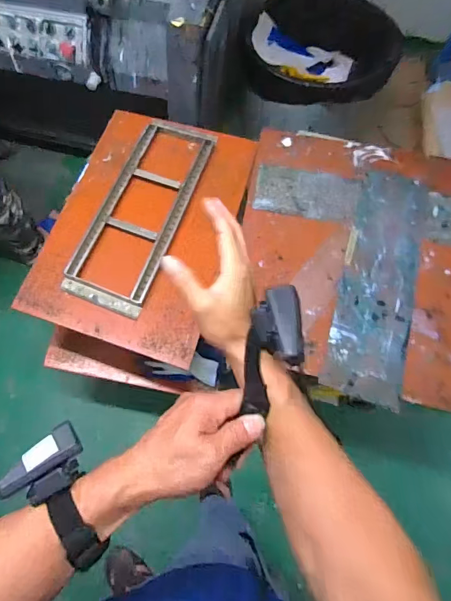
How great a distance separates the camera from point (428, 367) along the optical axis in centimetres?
95.4

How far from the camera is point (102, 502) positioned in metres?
0.339

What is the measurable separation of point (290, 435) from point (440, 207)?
0.921 m

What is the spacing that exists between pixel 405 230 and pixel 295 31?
3.248 feet

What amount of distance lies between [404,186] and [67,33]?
38.68 inches

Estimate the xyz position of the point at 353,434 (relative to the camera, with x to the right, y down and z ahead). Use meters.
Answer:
(0.437, 0.461, 1.719)

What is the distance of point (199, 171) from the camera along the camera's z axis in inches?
41.24

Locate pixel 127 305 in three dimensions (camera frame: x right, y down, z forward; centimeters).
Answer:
(-22.9, 0.6, 93.9)

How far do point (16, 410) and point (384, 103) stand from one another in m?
1.996

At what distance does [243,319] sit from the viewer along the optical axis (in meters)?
0.416

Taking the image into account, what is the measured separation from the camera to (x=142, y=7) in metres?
0.922

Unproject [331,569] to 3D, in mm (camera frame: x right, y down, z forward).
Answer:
(75, 201, 379)

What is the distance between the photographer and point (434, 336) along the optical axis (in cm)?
97.9

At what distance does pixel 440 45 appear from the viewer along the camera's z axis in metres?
2.010

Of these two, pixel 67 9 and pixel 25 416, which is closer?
pixel 67 9

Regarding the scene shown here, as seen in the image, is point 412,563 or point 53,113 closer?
point 412,563

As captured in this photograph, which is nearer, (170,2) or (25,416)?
(170,2)

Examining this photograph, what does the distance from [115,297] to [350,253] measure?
0.560 meters

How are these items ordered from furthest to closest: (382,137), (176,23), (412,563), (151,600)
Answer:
1. (382,137)
2. (176,23)
3. (151,600)
4. (412,563)

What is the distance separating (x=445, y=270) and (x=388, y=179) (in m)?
0.271

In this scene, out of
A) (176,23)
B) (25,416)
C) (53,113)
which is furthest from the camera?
(53,113)

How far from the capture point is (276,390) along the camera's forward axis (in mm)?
409

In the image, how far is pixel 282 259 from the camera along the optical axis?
1032 millimetres
